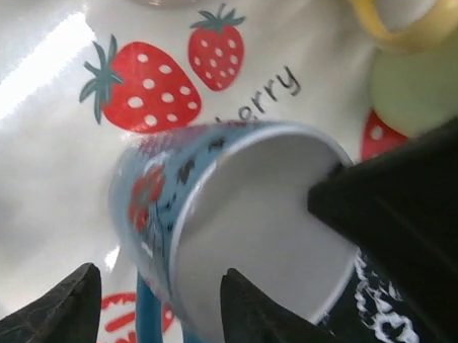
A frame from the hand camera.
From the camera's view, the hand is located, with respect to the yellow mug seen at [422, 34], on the left.
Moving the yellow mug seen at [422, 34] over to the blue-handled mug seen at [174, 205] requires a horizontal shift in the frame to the left.
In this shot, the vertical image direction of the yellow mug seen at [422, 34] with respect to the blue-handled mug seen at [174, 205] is up.
